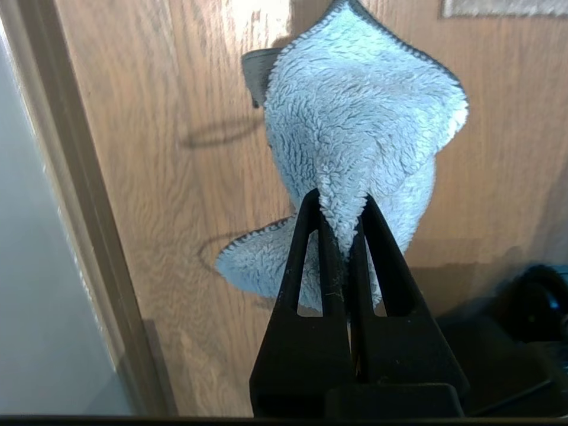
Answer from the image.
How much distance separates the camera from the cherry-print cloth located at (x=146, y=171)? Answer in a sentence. There isn't a cherry-print cloth in this view.
Depth reading at pixel (x=482, y=341)? Answer in a sentence. Pixel (x=482, y=341) is at a depth of 47.5 cm.
Tell me the distance between the camera and pixel (x=49, y=70). Answer in a sentence. Pixel (x=49, y=70) sits 39.8 cm from the camera.
Can you see the pale grey fluffy cloth? (Y/N) Y
